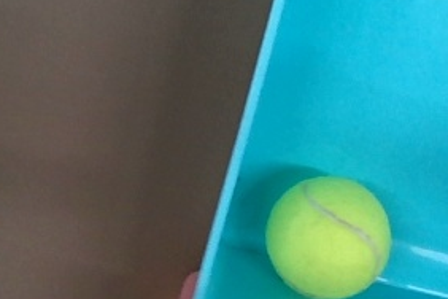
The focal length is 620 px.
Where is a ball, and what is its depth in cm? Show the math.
Pixel: (326, 229)
Opposite edges: (266, 238), (390, 238)
Size in pixels = 390 - 266 = 124 px
Actual size: about 7.0 cm
Distance = focal length * actual size / size in pixels = 620 * 7.0 / 124 = 35.0 cm
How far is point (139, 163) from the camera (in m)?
0.394
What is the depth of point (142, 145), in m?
0.390
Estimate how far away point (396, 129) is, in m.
0.374
